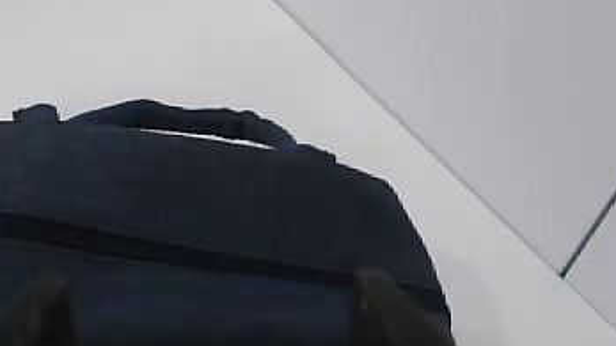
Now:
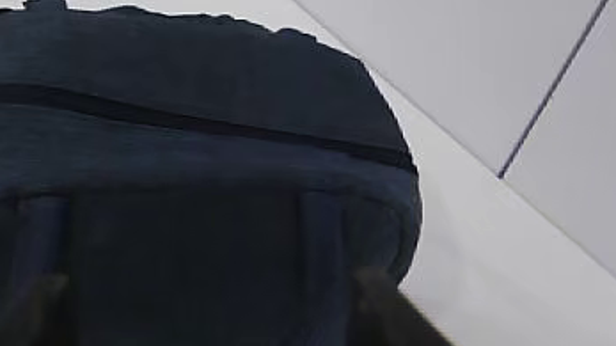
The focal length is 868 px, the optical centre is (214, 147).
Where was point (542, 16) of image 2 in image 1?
[610, 109]
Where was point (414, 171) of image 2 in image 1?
[443, 310]
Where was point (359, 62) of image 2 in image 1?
[385, 182]
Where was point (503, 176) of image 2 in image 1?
[565, 276]
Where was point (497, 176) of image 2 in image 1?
[559, 275]
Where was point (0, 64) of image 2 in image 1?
out of view
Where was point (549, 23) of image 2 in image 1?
out of view
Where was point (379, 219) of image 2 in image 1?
out of view
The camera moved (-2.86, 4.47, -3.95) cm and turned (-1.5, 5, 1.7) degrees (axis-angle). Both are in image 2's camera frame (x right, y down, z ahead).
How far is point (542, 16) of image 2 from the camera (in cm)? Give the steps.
In image 1: (610, 109)
Lens distortion: small
With the camera's turn undone = (610, 109) rotated by (1.5, -5, -1.7) degrees = (521, 78)
Shift in y = 78 - 16 = 62 px
Pixels from centre = 78 - 147 = -69 px
Depth = (focal length · move down - pixels from centre · move ahead) / shift = (868 · 4.47 - (-69) · (-3.95)) / 62 = (3879.96 - 272.55) / 62 = 3607.41 / 62 = 58.2 cm
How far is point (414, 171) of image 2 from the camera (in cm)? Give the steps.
In image 1: (443, 310)
Lens distortion: small
With the camera's turn undone = (443, 310) rotated by (1.5, -5, -1.7) degrees = (367, 278)
Shift in y = 278 - 171 = 107 px
Pixels from centre = 278 - 147 = 131 px
Depth = (focal length · move down - pixels from centre · move ahead) / shift = (868 · 4.47 - 131 · (-3.95)) / 107 = (3879.96 - (-517.45)) / 107 = 4397.41 / 107 = 41.1 cm
